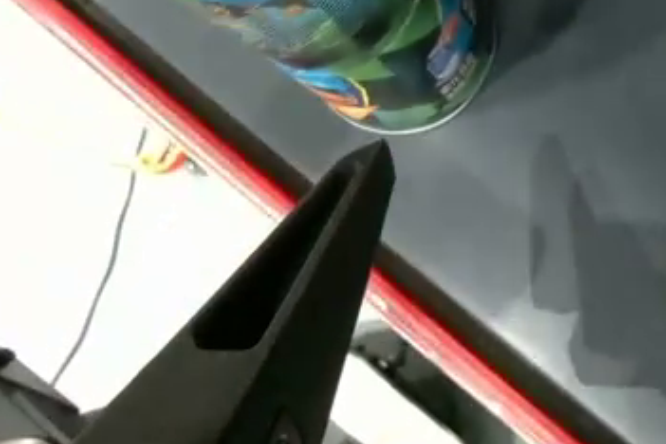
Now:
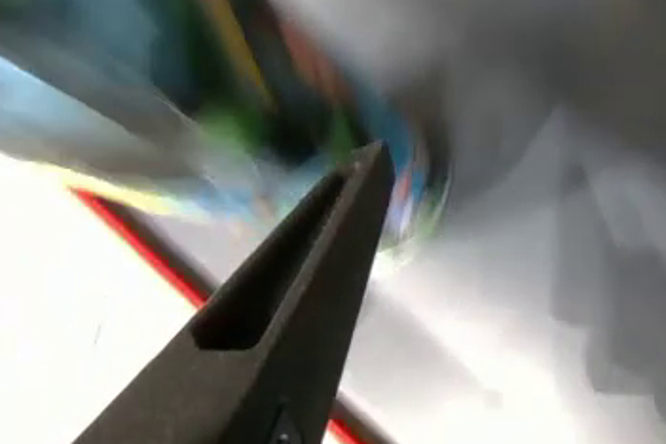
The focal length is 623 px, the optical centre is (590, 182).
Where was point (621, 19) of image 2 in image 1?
out of view
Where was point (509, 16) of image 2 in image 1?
out of view
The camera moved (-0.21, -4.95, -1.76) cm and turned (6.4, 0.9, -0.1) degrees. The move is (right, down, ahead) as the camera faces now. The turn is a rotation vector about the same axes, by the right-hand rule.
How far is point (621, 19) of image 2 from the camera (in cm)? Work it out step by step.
In image 1: out of view, so can't triangulate
Depth ≈ 27.7 cm
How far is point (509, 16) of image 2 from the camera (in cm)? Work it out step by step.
In image 1: out of view, so can't triangulate
Depth ≈ 28.4 cm
